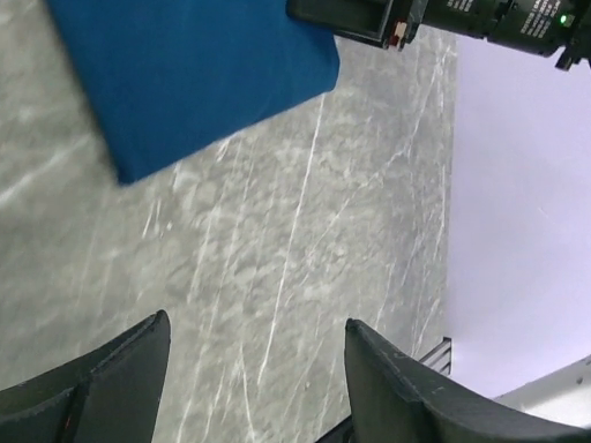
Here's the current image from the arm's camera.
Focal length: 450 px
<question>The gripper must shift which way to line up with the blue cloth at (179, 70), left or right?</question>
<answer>left</answer>
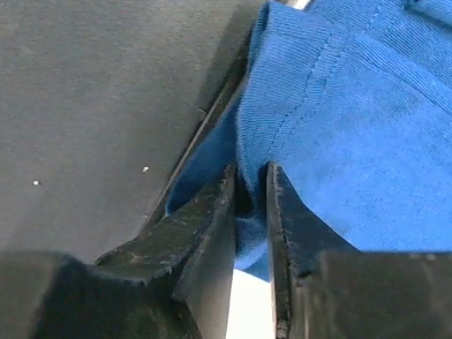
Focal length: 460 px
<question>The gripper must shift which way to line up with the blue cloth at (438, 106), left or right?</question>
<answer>right</answer>
